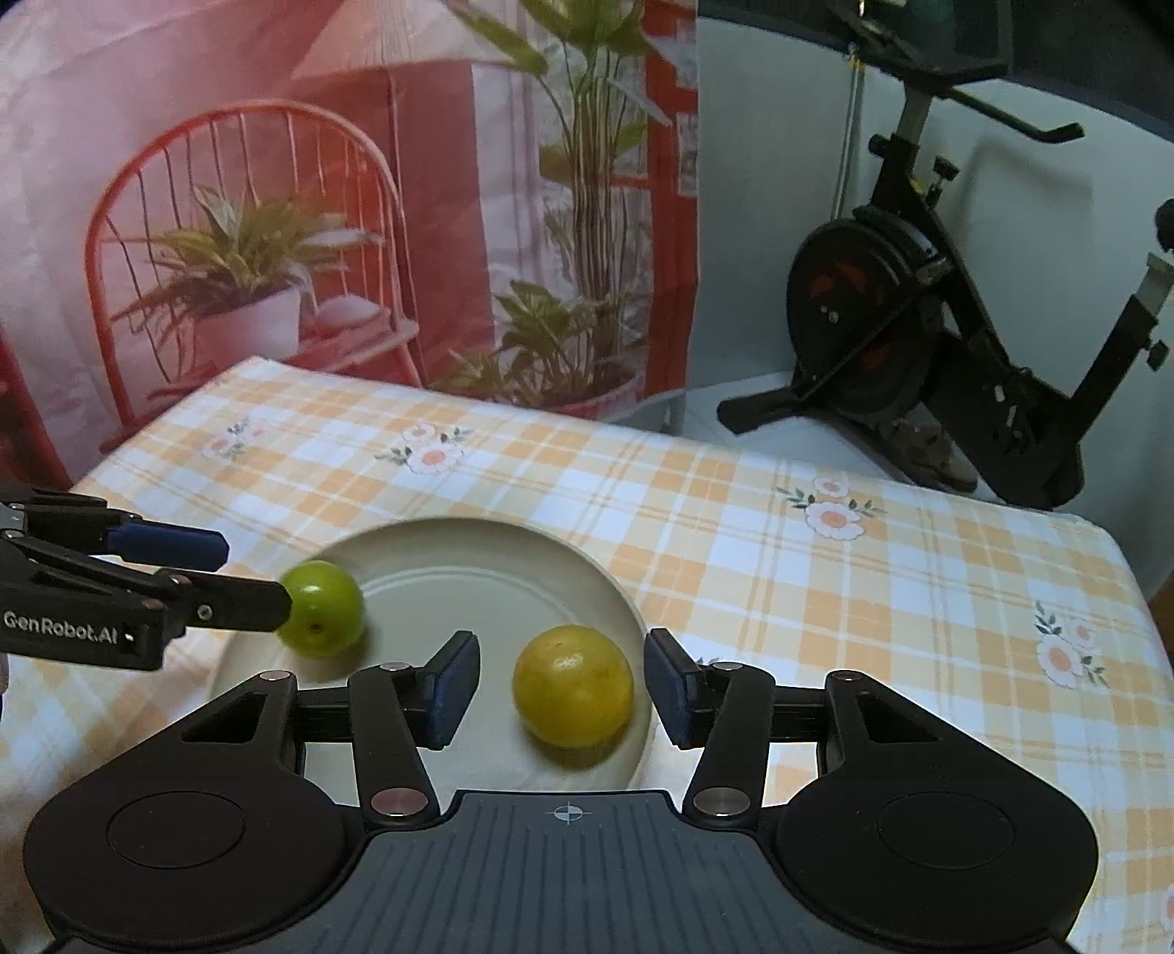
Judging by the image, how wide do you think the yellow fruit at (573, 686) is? Best guess: 44 mm.
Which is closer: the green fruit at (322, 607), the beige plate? Pretty sure it's the green fruit.
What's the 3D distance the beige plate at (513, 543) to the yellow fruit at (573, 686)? ~100 mm
